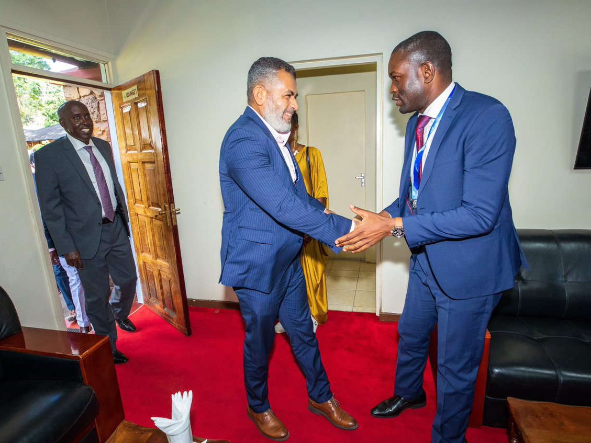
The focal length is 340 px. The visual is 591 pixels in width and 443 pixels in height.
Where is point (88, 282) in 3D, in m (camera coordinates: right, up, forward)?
(-1.53, -0.45, 2.51)

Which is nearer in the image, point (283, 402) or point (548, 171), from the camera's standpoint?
point (283, 402)

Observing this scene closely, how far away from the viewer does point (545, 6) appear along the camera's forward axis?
2231 millimetres

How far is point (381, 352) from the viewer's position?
8.22ft

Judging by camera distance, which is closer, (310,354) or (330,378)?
(310,354)

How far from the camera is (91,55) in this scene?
2.92 metres

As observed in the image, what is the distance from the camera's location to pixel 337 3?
2.55m

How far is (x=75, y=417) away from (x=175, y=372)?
36.6 inches

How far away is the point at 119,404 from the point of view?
1792 millimetres

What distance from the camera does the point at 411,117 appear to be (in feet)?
5.68

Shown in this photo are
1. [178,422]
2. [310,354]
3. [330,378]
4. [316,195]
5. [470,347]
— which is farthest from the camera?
[316,195]

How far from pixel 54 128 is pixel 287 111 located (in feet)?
12.8

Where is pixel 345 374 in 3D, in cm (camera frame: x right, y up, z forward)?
(34, -104, 228)

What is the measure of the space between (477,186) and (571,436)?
0.93 m

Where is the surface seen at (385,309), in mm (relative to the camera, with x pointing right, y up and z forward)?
(793, -778, 2934)

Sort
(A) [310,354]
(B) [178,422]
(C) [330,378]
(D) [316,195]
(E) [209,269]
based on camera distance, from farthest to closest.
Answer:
(E) [209,269]
(D) [316,195]
(C) [330,378]
(A) [310,354]
(B) [178,422]

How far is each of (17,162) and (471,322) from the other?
2940 millimetres

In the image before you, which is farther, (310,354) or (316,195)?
(316,195)

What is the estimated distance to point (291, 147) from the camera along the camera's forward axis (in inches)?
99.8

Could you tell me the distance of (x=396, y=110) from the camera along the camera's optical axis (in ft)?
8.55

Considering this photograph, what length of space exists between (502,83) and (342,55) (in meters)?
1.19

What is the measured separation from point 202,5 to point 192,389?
2.97 metres

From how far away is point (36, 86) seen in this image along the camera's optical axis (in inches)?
166
